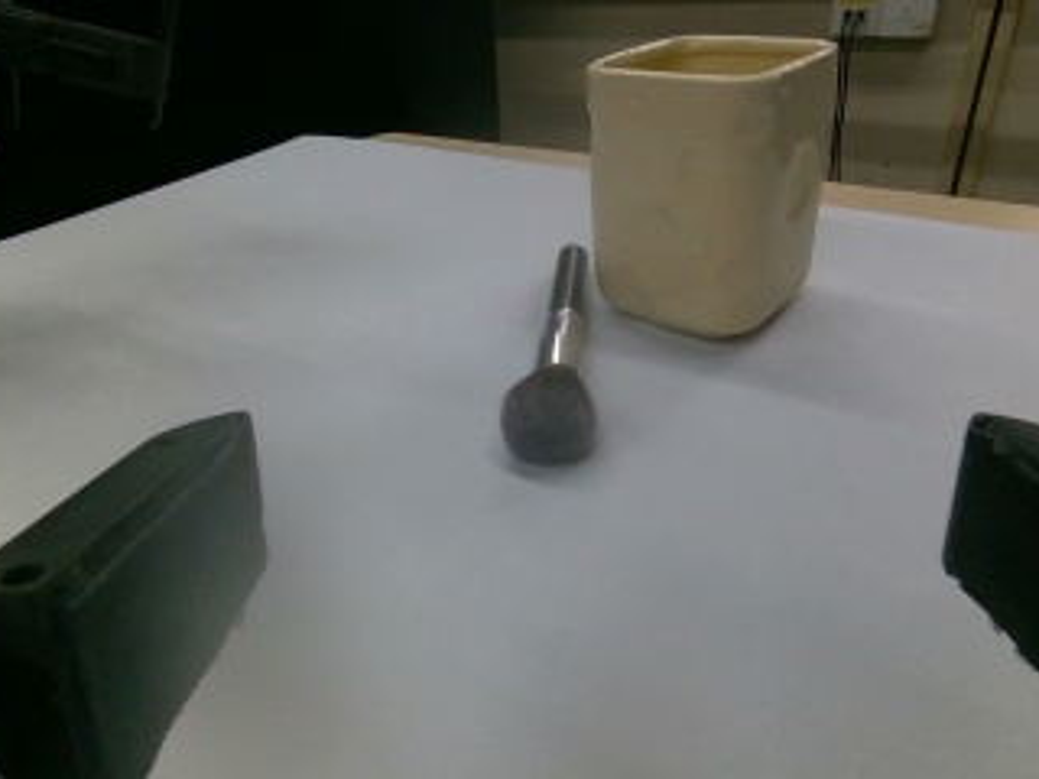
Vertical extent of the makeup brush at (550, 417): 2.5 centimetres
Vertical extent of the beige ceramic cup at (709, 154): 10.8 centimetres
